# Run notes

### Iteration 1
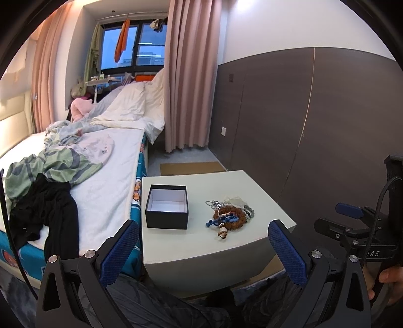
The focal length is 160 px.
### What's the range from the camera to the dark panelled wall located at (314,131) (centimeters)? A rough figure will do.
63

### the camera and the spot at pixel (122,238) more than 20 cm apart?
no


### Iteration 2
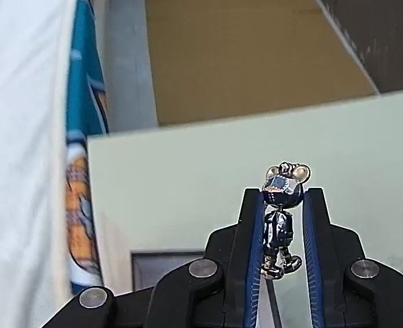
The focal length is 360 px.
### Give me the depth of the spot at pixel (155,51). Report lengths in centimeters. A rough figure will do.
109

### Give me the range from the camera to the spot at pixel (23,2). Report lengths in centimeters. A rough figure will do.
49

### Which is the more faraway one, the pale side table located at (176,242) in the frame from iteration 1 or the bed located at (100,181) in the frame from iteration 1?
bed


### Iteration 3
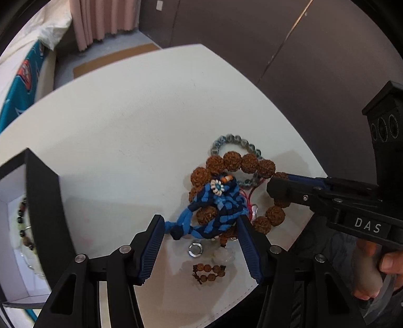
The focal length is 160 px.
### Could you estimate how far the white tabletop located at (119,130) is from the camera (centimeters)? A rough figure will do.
16

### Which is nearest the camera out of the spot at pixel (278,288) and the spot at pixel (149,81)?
spot at pixel (278,288)

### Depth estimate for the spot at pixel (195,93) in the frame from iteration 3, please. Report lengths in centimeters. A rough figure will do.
20


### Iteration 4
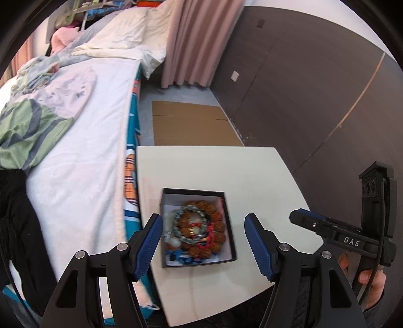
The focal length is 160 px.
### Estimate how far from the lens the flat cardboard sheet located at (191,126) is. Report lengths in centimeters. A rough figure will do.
117

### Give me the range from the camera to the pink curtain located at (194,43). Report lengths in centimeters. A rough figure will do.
108

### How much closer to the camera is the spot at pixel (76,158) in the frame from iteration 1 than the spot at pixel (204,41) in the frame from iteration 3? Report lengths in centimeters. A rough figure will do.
16

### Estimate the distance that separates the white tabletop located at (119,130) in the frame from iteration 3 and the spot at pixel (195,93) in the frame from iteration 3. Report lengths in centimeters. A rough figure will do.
11

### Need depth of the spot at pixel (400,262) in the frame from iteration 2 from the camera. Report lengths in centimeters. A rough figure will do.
32

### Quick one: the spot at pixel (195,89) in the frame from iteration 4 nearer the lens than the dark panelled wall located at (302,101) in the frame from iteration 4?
no

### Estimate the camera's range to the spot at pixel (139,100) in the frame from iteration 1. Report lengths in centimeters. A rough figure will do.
154

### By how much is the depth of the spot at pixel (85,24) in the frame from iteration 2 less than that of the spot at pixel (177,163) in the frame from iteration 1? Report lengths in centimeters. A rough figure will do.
122

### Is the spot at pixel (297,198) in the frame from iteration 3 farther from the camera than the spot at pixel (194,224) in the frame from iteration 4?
no

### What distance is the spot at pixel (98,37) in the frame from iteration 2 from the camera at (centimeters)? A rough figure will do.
72

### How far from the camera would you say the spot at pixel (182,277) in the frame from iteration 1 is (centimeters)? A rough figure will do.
34

